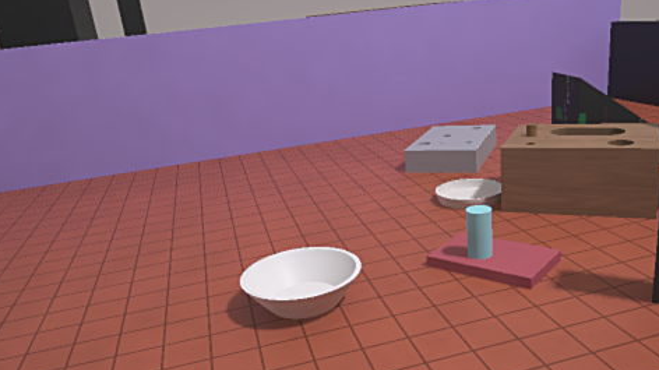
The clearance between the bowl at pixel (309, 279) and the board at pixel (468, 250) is 7 cm.
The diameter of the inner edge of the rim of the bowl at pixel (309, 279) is 9 cm.
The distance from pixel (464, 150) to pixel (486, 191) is 10 cm.
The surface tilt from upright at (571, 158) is 0°.
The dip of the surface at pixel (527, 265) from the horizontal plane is 0°.
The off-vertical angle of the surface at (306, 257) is 34°.
